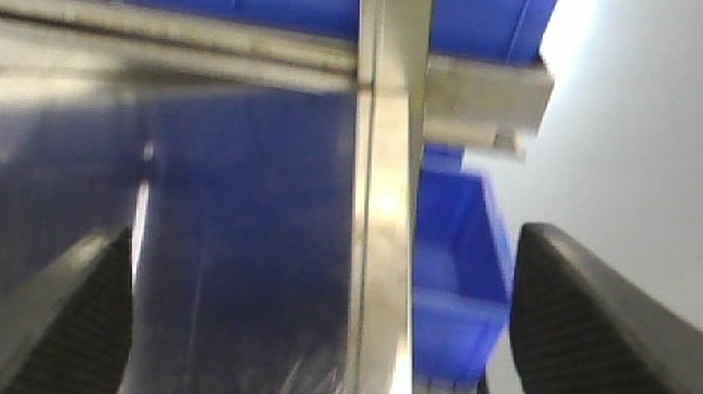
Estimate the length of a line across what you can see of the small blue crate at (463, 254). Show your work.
Real size: about 34.4 cm
Endpoints: (457, 382), (467, 174)
Apparent size = sqrt((467 - 457)^2 + (382 - 174)^2) = 208 px
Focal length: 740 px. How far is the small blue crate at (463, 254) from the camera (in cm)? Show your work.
Depth = focal length * real size / apparent size = 740 * 34.4 / 208 = 122.4 cm
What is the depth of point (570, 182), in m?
2.036
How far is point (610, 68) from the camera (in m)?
2.661
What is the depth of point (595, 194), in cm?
198.4
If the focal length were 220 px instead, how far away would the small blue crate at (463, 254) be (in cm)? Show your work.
Depth = focal length * real size / apparent size = 220 * 34.4 / 208 = 36.4 cm
